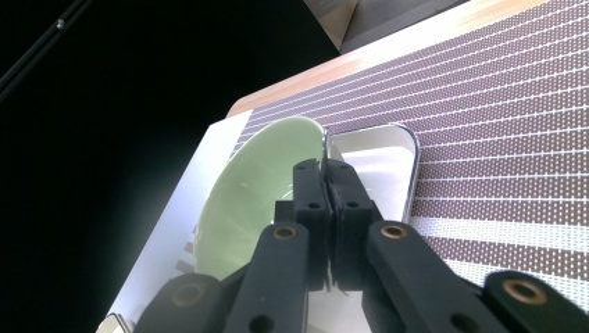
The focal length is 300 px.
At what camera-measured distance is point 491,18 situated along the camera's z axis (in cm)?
22.3

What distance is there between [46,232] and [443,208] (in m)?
1.19

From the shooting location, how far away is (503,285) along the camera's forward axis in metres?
0.05

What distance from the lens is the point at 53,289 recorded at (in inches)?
37.75

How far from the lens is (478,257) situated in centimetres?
14.7

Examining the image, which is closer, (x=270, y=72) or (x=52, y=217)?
(x=52, y=217)

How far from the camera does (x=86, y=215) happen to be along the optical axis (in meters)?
1.03

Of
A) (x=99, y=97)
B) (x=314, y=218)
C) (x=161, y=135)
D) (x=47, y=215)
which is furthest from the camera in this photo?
(x=161, y=135)

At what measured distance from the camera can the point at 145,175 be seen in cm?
115.9

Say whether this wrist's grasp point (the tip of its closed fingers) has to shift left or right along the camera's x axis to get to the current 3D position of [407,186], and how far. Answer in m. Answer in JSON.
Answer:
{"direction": "right", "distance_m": 0.057}

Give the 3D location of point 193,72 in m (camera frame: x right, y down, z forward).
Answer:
(-0.436, -0.404, 1.313)

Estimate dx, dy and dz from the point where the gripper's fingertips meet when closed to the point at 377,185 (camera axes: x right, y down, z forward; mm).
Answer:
(49, 7, 98)

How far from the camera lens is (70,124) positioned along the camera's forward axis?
39.89 inches

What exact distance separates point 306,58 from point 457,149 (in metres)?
1.33

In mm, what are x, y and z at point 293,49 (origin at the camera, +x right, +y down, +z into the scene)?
(0, -533, 1381)

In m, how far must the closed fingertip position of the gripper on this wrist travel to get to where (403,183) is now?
0.10

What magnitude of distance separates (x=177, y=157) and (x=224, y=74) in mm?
455

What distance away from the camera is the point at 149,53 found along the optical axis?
1.20m

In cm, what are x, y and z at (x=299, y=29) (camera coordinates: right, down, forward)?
(2.4, -58.8, 130.3)

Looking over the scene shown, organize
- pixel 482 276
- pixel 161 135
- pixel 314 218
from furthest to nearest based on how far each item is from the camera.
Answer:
pixel 161 135 → pixel 482 276 → pixel 314 218

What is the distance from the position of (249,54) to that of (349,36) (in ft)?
2.31

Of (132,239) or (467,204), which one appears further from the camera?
(132,239)

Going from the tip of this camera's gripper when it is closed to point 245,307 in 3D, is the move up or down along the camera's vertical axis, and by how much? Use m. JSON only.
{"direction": "down", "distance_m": 0.017}

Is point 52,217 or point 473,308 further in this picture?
point 52,217

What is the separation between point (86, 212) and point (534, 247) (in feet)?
4.00

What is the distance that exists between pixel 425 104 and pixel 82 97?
1.18m

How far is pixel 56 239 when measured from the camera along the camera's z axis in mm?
971
